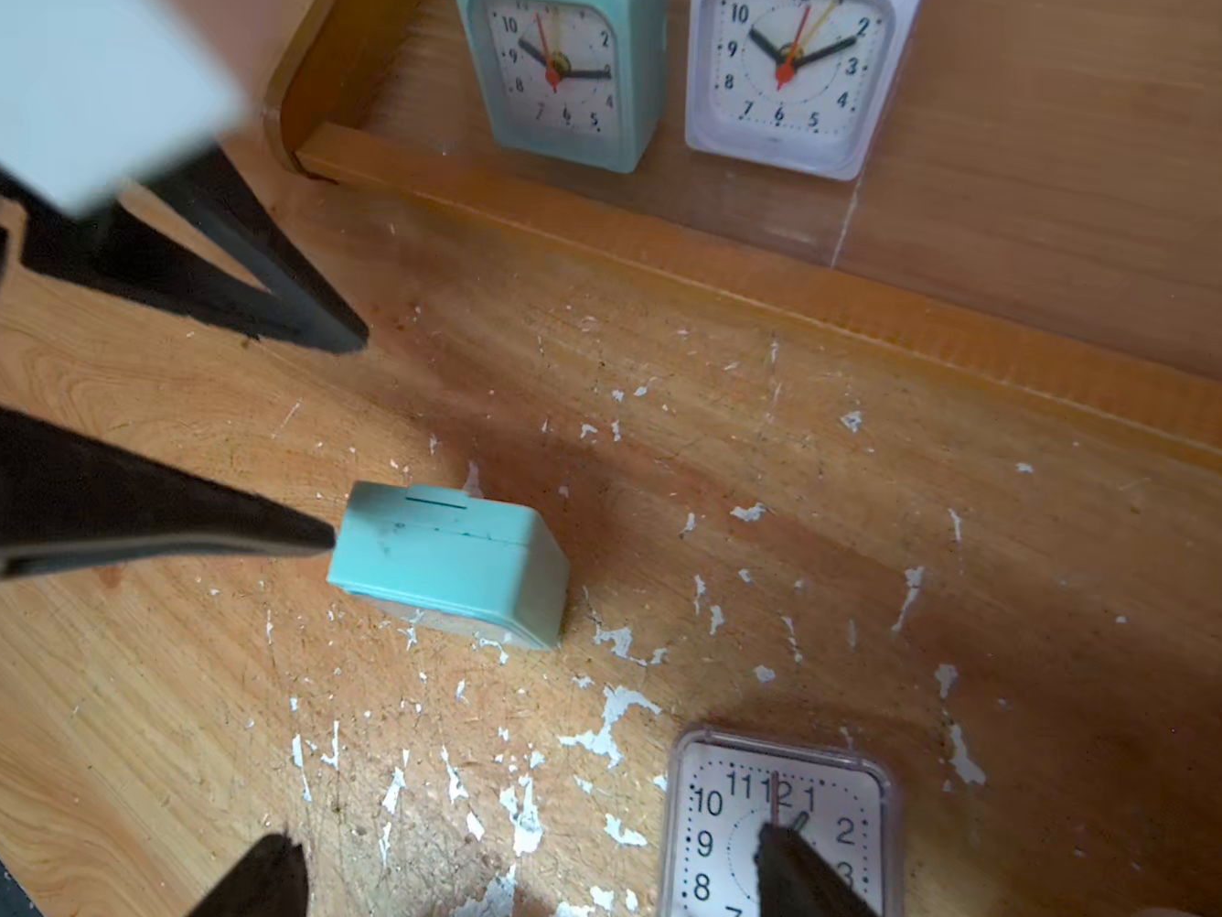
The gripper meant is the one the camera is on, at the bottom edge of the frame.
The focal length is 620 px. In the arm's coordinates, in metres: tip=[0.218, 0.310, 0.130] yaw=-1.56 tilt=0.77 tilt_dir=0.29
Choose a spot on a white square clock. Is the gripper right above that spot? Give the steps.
White square clock: at (797, 65)
Spot straight below the gripper: (620, 775)
Offset right in the image: about 0.066 m
Offset up in the image: about 0.194 m
Image right, in the arm's axes = (cos(yaw), sin(yaw)) = (cos(-1.56), sin(-1.56)) = (0.011, -1.000)
Image up, in the arm's axes = (-sin(yaw), cos(yaw)) = (1.000, 0.011)
Move = offset right * image right + offset up * image up = 0.066 * (0.011, -1.000) + 0.194 * (1.000, 0.011) = (0.195, -0.064) m
Target = tip + move = (0.218, 0.310) + (0.195, -0.064) = (0.413, 0.246) m
Length of the move = sqrt(0.195^2 + (-0.064)^2) = 0.205 m
Lined up (within 0.02 m)? 0.205 >= 0.02, so no
